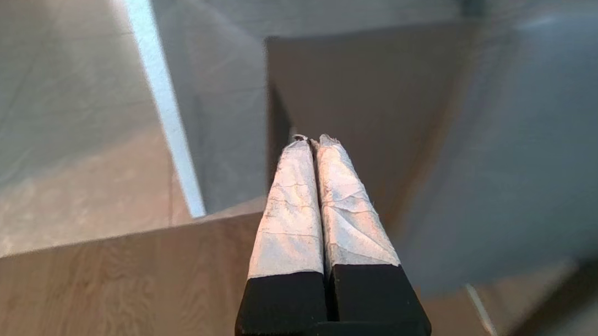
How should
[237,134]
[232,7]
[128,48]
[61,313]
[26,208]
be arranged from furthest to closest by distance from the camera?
[232,7] > [128,48] > [237,134] > [26,208] > [61,313]

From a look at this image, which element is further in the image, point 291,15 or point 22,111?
point 291,15

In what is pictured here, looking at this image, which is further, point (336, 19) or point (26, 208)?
point (336, 19)

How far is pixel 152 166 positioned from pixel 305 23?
1.199 meters

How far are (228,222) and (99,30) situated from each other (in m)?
1.428

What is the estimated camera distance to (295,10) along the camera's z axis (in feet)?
6.648

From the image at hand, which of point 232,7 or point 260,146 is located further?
point 232,7

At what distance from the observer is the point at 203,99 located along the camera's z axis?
1.426 m

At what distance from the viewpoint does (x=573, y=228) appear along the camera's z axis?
0.285 meters

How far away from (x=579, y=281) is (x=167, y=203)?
95.6 centimetres

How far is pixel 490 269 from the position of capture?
0.317 m

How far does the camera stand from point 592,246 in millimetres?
325

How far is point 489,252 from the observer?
0.290m

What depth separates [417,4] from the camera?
2150 mm

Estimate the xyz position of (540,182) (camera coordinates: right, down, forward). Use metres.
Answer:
(0.146, 0.009, 0.223)

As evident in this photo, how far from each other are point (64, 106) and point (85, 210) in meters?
0.576

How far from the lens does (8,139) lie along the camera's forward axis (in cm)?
121.9

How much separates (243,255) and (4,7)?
2.151m

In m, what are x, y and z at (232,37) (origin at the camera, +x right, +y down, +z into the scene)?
(-0.335, -0.655, 1.790)

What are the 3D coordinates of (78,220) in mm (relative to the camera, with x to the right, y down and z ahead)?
(-637, 152, 1003)

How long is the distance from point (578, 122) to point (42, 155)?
55.57 inches

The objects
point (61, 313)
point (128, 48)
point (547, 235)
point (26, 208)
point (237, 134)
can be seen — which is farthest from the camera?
point (128, 48)

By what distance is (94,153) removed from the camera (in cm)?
119.1
